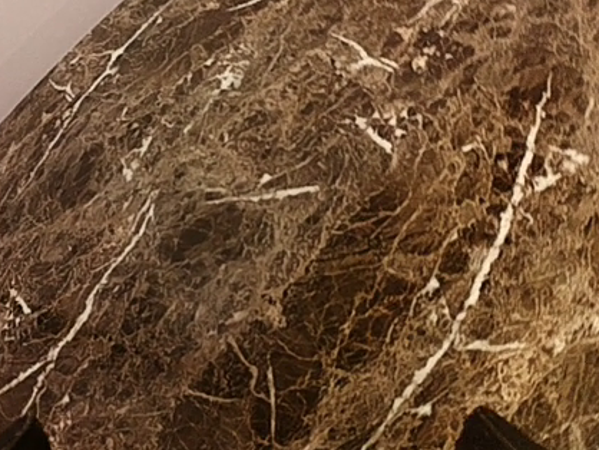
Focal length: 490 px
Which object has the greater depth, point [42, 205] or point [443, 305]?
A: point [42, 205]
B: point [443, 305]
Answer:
A: point [42, 205]
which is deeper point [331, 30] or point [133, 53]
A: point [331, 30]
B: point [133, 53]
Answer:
B: point [133, 53]
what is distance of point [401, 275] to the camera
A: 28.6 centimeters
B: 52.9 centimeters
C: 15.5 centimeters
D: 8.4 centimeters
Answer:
A: 28.6 centimeters
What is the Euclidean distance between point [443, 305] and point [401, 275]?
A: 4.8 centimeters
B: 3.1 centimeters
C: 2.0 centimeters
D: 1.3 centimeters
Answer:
B: 3.1 centimeters
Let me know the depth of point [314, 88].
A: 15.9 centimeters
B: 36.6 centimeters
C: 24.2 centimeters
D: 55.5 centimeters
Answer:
B: 36.6 centimeters
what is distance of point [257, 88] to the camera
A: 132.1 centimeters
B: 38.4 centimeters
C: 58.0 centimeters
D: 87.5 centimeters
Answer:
B: 38.4 centimeters
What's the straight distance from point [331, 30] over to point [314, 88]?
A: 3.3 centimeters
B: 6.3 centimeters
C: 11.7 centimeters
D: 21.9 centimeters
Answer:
B: 6.3 centimeters
